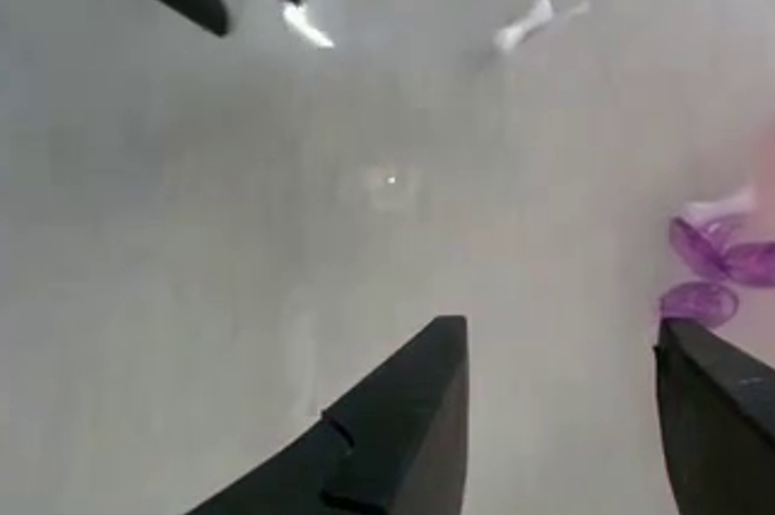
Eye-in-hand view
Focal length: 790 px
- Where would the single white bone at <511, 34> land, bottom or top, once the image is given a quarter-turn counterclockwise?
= top
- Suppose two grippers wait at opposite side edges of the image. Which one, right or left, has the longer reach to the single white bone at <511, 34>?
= left
